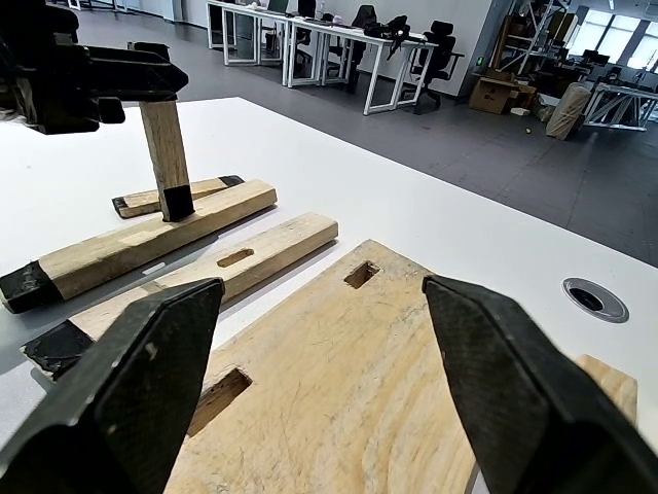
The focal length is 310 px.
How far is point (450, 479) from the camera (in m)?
0.142
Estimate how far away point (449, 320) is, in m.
0.084
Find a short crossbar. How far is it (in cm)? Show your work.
Pixel: (163, 139)
Endpoints: (157, 102), (180, 219)
Apparent size = √((180 - 157)² + (219 - 102)²) = 119 px
Actual size ≈ 9.1 cm
Distance = focal length × actual size / apparent size = 310 × 9.1 / 119 = 23.7 cm
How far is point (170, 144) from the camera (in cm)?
24.6
